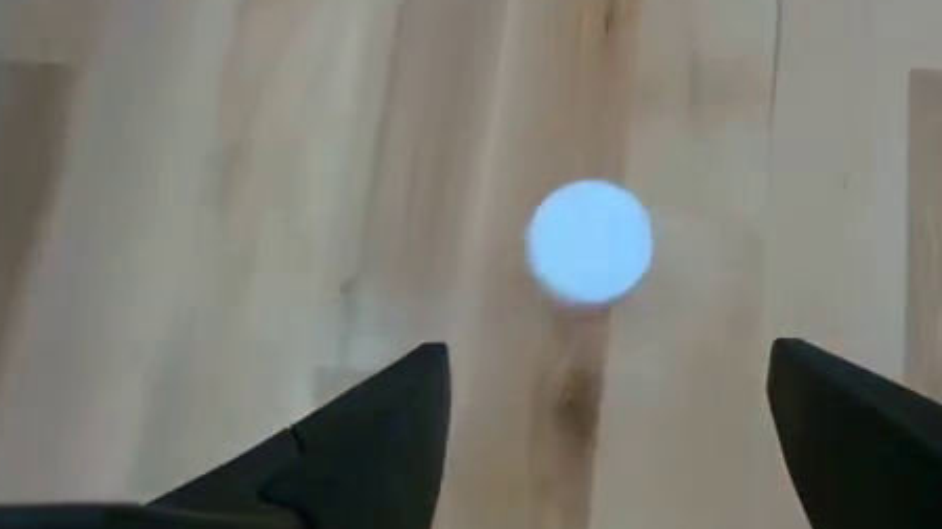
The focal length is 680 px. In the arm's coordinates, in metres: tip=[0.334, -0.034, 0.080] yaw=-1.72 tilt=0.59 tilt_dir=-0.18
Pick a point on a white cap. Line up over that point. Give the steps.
White cap: at (590, 229)
Spot straight below the gripper: (579, 395)
Gap right in the image ≈ 0.000 m
Gap up in the image ≈ 0.032 m
Image right, in the arm's axes = (cos(yaw), sin(yaw)) = (cos(-1.72), sin(-1.72)) = (-0.149, -0.989)
Image up, in the arm's axes = (-sin(yaw), cos(yaw)) = (0.989, -0.149)
Move = gap right × image right + gap up × image up = 0.000 × (-0.149, -0.989) + 0.032 × (0.989, -0.149) = (0.032, -0.005) m
Target = tip + move = (0.334, -0.034) + (0.032, -0.005) = (0.366, -0.039) m
Length of the move = √(0.032² + (-0.005)²) = 0.032 m
Lined up before the move (within 0.02 m)? 0.032 ≥ 0.02, so no
